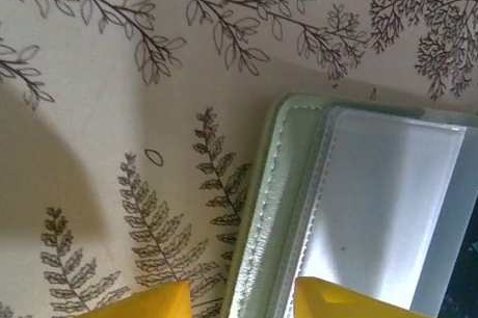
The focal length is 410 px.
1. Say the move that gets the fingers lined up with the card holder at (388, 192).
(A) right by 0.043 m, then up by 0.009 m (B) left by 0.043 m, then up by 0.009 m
(A) right by 0.043 m, then up by 0.009 m
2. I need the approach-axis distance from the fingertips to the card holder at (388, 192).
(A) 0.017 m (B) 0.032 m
(B) 0.032 m
